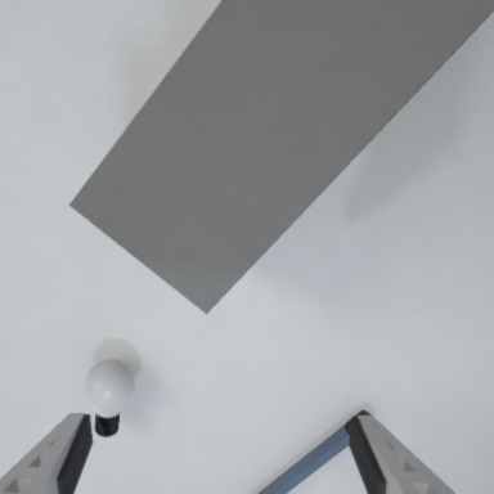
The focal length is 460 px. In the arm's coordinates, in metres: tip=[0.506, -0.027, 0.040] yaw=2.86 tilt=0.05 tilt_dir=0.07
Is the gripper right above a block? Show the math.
Block: at (261, 128)
Where the gripper would land: (228, 299)
Error right in the image ≈ 0.011 m
Error up in the image ≈ 0.081 m
Image right, in the arm's axes = (cos(yaw), sin(yaw)) = (cos(2.86), sin(2.86)) = (-0.961, 0.278)
Image up, in the arm's axes = (-sin(yaw), cos(yaw)) = (-0.278, -0.961)
Move = error right * image right + error up * image up = 0.011 * (-0.961, 0.278) + 0.081 * (-0.278, -0.961) = (-0.033, -0.075) m
Goal = tip + move = (0.506, -0.027) + (-0.033, -0.075) = (0.473, -0.102) m
Distance to move = sqrt((-0.033)^2 + (-0.075)^2) = 0.082 m
Lined up (within 0.02 m)? 0.082 >= 0.02, so no
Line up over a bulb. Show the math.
Bulb: at (108, 393)
Where the gripper would land: (228, 299)
Error right in the image ≈ -0.054 m
Error up in the image ≈ -0.036 m
Image right, in the arm's axes = (cos(yaw), sin(yaw)) = (cos(2.86), sin(2.86)) = (-0.961, 0.278)
Image up, in the arm's axes = (-sin(yaw), cos(yaw)) = (-0.278, -0.961)
Move = error right * image right + error up * image up = -0.054 * (-0.961, 0.278) + (-0.036) * (-0.278, -0.961) = (0.062, 0.020) m
Goal = tip + move = (0.506, -0.027) + (0.062, 0.020) = (0.568, -0.007) m
Distance to move = sqrt(0.062^2 + 0.020^2) = 0.065 m
Lined up already (within 0.02 m)? 0.065 >= 0.02, so no
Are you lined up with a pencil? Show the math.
Pencil: at (313, 461)
Where the gripper would land: (228, 299)
Error right in the image ≈ 0.042 m
Error up in the image ≈ -0.084 m
Image right, in the arm's axes = (cos(yaw), sin(yaw)) = (cos(2.86), sin(2.86)) = (-0.961, 0.278)
Image up, in the arm's axes = (-sin(yaw), cos(yaw)) = (-0.278, -0.961)
Move = error right * image right + error up * image up = 0.042 * (-0.961, 0.278) + (-0.084) * (-0.278, -0.961) = (-0.017, 0.092) m
Goal = tip + move = (0.506, -0.027) + (-0.017, 0.092) = (0.489, 0.065) m
Distance to move = sqrt((-0.017)^2 + 0.092^2) = 0.094 m
Lined up (within 0.02 m)? 0.094 >= 0.02, so no
